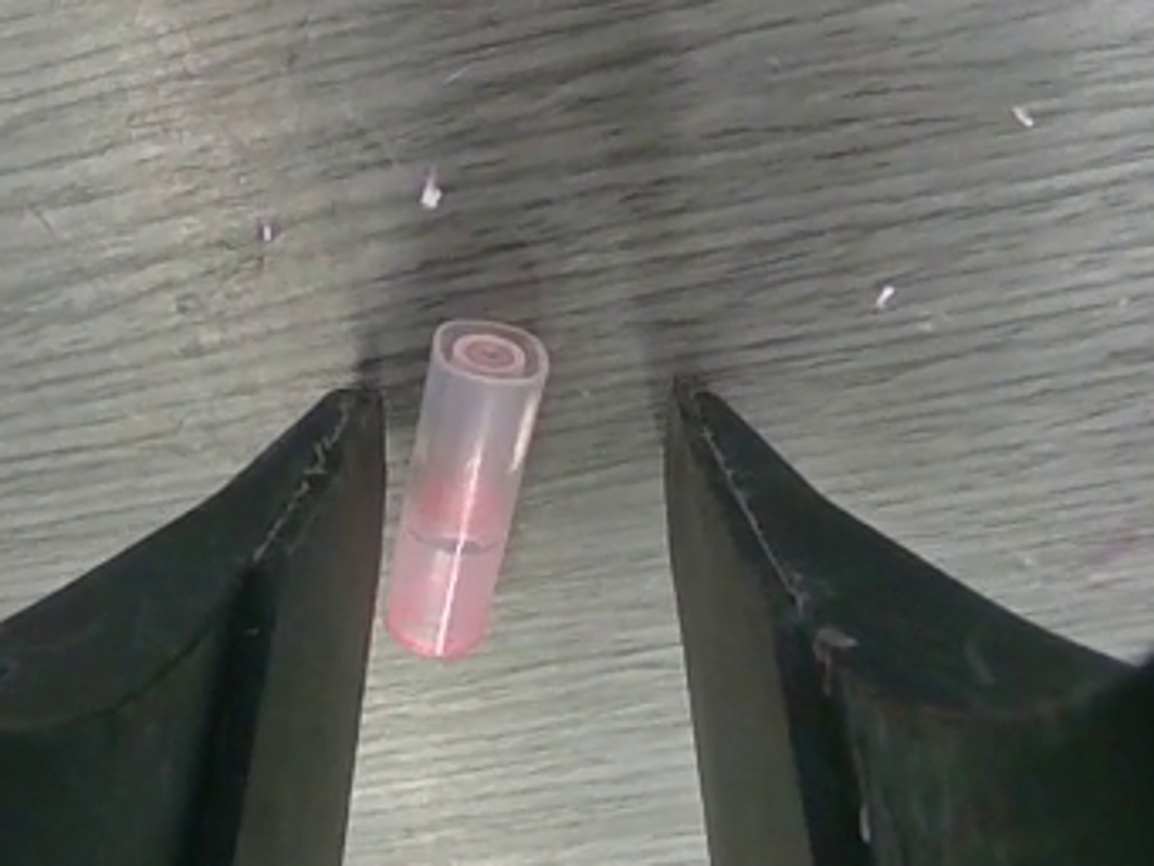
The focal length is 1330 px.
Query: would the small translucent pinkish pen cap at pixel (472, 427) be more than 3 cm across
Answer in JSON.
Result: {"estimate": false}
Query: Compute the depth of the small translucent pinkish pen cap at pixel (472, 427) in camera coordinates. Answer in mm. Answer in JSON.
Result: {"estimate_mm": 143}
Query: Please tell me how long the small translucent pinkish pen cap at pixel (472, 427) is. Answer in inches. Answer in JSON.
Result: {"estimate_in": 1.6}
